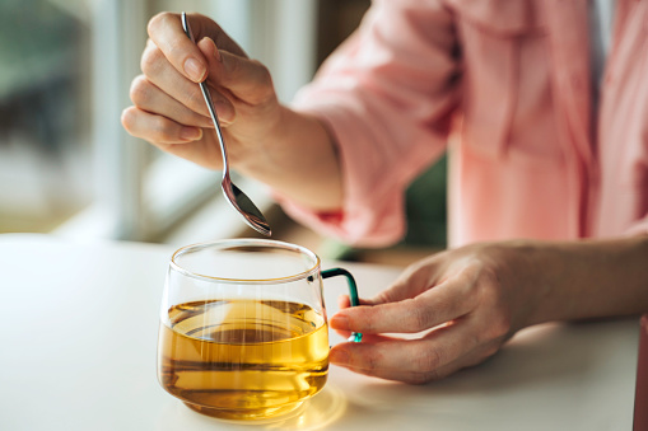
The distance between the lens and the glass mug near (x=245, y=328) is 0.566 m.
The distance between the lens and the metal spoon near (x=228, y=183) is 0.652 m.
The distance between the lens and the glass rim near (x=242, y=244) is 0.640 m.
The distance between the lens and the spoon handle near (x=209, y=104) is 0.635 m.
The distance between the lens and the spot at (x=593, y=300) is 0.736 m.
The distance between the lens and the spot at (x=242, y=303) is 0.565 m.
